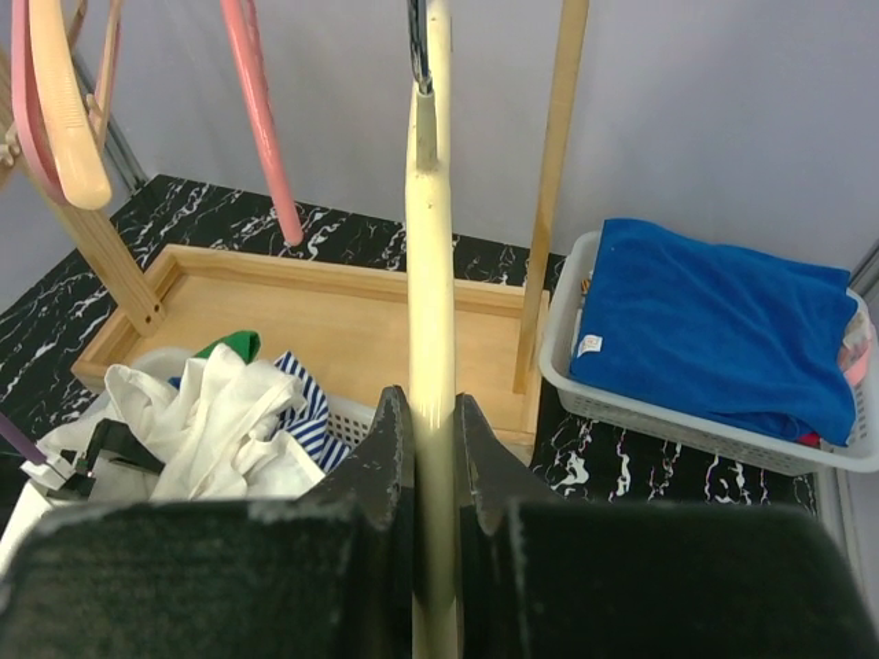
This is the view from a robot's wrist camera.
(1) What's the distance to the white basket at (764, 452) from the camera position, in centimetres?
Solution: around 56.5 centimetres
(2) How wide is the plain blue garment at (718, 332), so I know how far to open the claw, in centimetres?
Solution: around 27.3 centimetres
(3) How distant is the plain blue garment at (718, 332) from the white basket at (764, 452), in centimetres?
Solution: around 13.4 centimetres
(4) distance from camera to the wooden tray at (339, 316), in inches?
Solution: around 29.9 inches
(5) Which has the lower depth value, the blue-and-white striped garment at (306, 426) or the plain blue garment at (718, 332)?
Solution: the blue-and-white striped garment
